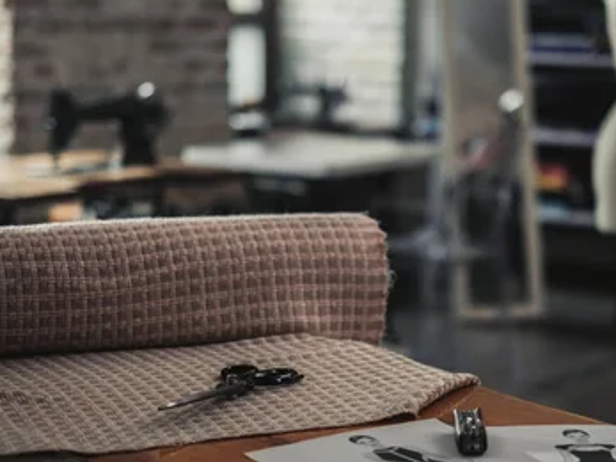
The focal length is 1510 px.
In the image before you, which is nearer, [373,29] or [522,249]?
[522,249]

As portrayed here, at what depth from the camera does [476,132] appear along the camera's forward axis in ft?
20.3

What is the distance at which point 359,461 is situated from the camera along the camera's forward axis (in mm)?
1416

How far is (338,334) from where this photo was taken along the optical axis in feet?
6.33

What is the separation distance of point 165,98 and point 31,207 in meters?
1.55

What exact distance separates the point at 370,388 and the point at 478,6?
4.87 metres

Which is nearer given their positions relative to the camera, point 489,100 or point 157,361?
point 157,361

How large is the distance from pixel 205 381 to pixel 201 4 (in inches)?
180

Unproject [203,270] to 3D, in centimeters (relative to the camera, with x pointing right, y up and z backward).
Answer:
(-13, -5, -186)

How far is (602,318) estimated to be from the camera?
20.7ft

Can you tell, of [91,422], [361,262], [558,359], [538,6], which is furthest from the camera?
[538,6]

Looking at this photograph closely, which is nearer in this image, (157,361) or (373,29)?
(157,361)

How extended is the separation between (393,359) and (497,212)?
455 centimetres

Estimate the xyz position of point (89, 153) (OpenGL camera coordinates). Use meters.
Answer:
(-0.72, 0.25, -5.03)

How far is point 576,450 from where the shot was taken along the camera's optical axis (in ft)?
4.76

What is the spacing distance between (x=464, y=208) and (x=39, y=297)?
15.0ft

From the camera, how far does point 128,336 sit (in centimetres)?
183

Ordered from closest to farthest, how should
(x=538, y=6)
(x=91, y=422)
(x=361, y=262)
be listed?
(x=91, y=422), (x=361, y=262), (x=538, y=6)

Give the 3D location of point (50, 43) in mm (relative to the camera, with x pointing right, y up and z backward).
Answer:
(-923, 673, -5501)

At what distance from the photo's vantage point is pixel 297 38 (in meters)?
7.75

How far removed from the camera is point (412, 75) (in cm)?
783

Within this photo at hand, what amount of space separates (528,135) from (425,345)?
3.54 feet

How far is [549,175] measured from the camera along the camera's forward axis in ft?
22.9
